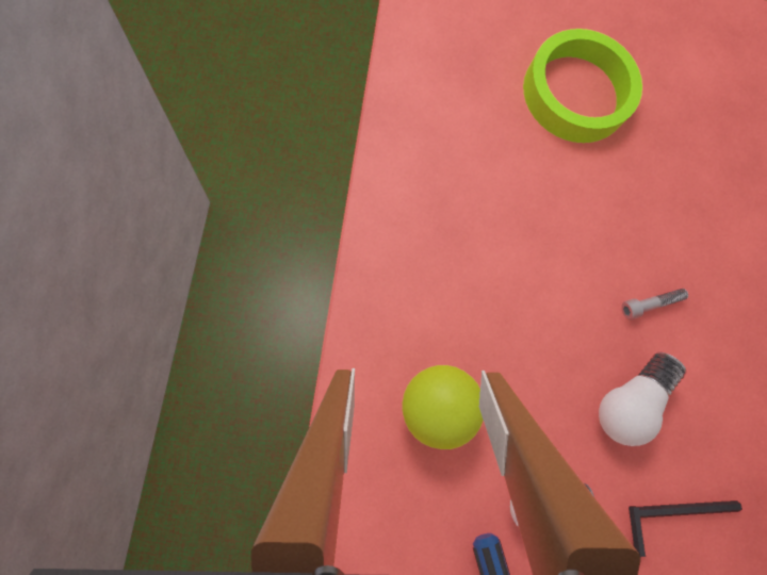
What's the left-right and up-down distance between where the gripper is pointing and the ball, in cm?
Right 2.7 centimeters / down 10.4 centimeters.

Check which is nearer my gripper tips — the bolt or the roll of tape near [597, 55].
The bolt.

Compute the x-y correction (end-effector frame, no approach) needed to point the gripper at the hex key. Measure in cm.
Right 20.0 centimeters / down 20.1 centimeters.

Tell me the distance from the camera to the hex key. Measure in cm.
39.6 centimeters.

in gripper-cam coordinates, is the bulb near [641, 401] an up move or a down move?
Down.

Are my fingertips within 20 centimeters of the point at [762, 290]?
No.

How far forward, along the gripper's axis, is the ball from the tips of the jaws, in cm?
17.3 centimeters.

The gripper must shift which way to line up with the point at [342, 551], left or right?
Left.

